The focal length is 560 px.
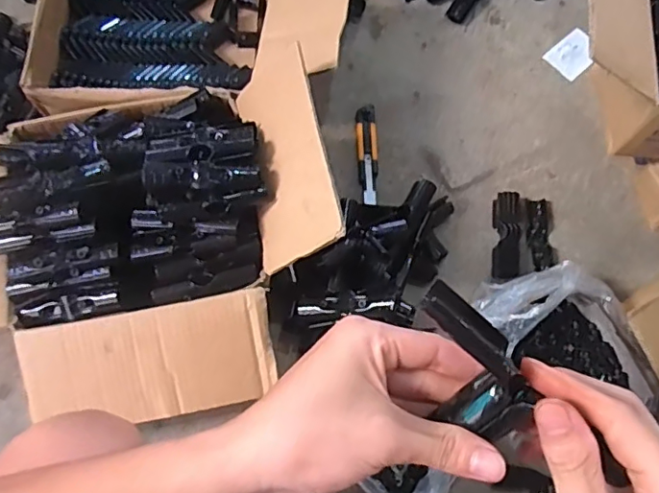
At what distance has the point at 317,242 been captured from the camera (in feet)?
2.077

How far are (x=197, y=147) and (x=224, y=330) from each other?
0.745 feet

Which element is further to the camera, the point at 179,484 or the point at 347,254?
the point at 347,254

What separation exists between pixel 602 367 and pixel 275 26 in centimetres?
66.0

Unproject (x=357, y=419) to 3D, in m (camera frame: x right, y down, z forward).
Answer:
(0.013, 0.082, 0.265)

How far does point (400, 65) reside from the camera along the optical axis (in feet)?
3.171

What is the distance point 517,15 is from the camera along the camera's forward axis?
994 mm

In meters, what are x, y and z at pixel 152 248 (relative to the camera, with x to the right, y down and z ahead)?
(-0.216, 0.003, 0.679)

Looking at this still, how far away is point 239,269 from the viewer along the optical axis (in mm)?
693

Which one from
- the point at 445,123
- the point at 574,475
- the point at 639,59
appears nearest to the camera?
the point at 574,475

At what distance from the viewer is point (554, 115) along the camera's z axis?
0.931 m

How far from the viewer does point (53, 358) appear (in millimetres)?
666

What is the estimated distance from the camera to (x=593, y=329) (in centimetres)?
75.9

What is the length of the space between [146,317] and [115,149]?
218 millimetres

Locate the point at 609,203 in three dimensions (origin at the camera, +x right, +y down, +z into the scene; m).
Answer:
(0.445, -0.068, 0.885)

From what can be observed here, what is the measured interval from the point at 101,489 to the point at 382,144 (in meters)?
0.731

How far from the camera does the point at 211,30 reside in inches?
35.38

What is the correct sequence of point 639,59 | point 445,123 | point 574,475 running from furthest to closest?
1. point 445,123
2. point 639,59
3. point 574,475

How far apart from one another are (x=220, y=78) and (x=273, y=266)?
364 mm

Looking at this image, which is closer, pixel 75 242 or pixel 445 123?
pixel 75 242

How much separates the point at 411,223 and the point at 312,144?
0.203 m

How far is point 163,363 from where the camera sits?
0.677m

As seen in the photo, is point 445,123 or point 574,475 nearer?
point 574,475
